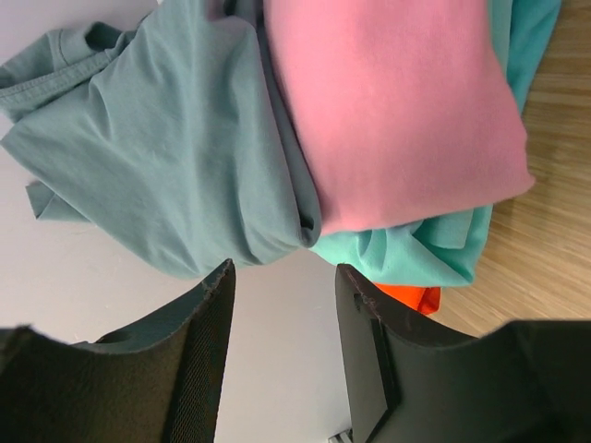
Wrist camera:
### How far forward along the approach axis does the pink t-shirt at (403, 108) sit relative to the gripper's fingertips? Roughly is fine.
Approx. 3 centimeters.

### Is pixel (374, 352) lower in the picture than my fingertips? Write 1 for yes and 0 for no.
1.

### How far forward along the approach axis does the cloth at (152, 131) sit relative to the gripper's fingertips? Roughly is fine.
Approx. 12 centimeters.

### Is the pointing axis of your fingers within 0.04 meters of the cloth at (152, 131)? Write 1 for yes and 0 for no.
0

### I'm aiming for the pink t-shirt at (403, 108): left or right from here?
Right for the pink t-shirt at (403, 108).

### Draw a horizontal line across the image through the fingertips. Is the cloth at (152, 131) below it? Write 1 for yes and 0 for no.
0.

